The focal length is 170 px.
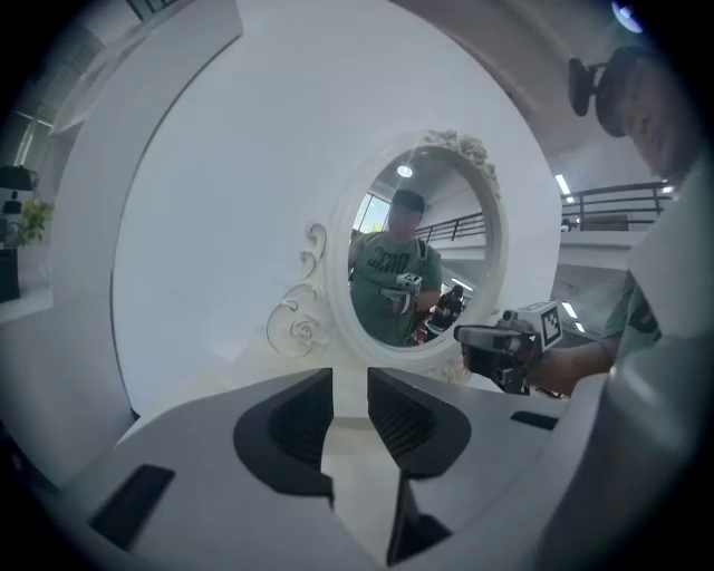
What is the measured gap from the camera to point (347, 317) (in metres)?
0.365

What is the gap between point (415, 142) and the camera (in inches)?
12.80

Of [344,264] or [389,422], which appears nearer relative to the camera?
[389,422]

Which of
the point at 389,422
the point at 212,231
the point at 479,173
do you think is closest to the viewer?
the point at 389,422

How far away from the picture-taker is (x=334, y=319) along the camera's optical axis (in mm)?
367

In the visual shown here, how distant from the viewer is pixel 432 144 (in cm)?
32.4

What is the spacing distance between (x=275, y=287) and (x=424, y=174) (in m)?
0.464

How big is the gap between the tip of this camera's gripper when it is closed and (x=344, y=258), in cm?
26.3

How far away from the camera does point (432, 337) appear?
1.490ft

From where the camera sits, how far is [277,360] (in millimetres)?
358

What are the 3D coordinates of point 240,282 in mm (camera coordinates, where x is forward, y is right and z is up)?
(332, -258, 6)

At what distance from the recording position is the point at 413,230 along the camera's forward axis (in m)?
0.409

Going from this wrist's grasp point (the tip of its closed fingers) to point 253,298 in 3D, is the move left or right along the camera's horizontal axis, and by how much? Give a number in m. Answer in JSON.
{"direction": "left", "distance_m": 0.236}

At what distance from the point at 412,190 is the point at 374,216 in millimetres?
133

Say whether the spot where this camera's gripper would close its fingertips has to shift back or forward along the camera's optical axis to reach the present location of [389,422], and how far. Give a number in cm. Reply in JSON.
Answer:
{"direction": "back", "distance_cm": 3.0}

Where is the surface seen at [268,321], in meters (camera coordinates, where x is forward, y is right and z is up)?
(0.346, -0.196, -0.081)

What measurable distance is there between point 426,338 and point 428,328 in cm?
3.0

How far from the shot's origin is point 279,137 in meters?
0.295

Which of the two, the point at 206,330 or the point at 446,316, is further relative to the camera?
the point at 446,316

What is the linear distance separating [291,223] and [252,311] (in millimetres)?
214

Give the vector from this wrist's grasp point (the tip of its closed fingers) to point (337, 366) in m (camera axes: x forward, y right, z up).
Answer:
(0.281, -0.054, -0.147)

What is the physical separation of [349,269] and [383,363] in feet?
0.837

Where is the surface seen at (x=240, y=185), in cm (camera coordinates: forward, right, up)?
(30.1, -26.0, 22.5)

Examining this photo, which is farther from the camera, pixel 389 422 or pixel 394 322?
pixel 394 322

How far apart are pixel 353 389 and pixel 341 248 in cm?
35.2

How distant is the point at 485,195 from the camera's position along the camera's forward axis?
1.296 feet

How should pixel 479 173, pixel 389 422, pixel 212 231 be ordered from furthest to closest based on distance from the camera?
pixel 479 173
pixel 212 231
pixel 389 422
